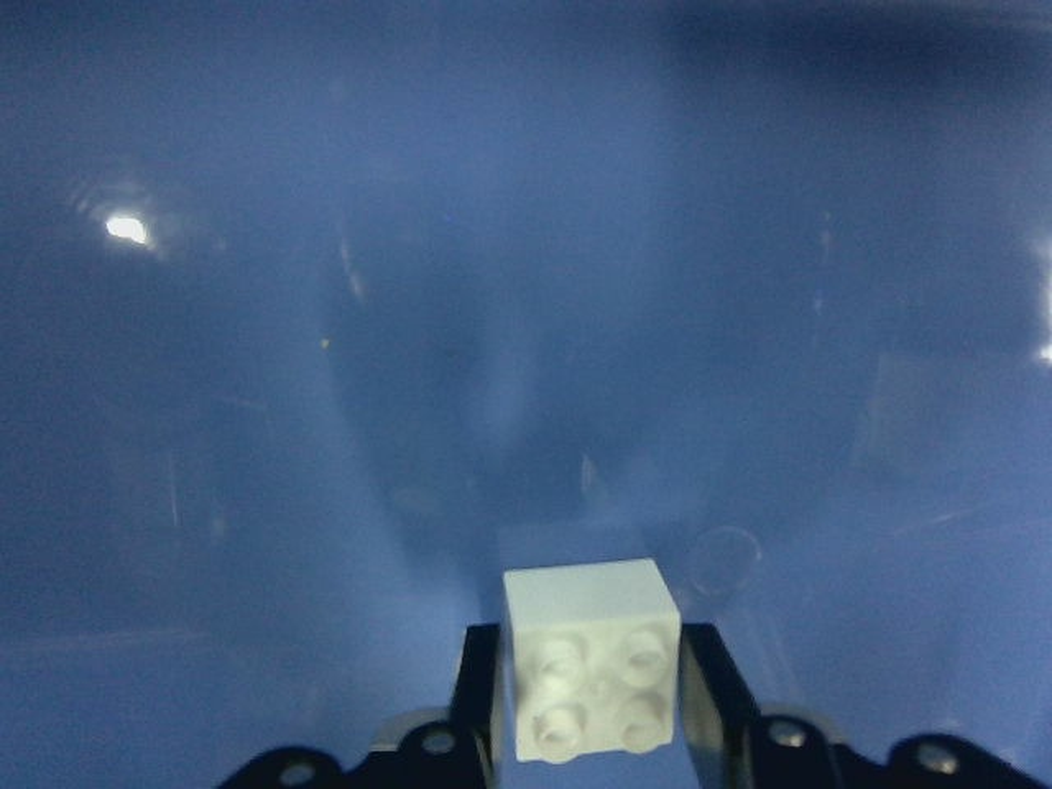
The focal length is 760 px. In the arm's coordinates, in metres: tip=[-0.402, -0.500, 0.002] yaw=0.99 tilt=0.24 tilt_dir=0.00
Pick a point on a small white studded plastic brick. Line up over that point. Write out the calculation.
Small white studded plastic brick: at (594, 625)
Where the gripper would land: (589, 670)
Gap right in the image ~ -0.002 m
Gap up in the image ~ 0.021 m
Image right, in the arm's axes = (cos(yaw), sin(yaw)) = (cos(0.99), sin(0.99)) = (0.549, 0.836)
Image up, in the arm's axes = (-sin(yaw), cos(yaw)) = (-0.836, 0.549)
Move = gap right * image right + gap up * image up = -0.002 * (0.549, 0.836) + 0.021 * (-0.836, 0.549) = (-0.019, 0.010) m
Goal = tip + move = (-0.402, -0.500) + (-0.019, 0.010) = (-0.421, -0.490) m
Distance to move = sqrt((-0.019)**2 + 0.010**2) = 0.021 m
Lined up before moving (within 0.02 m)? 0.021 >= 0.02, so no
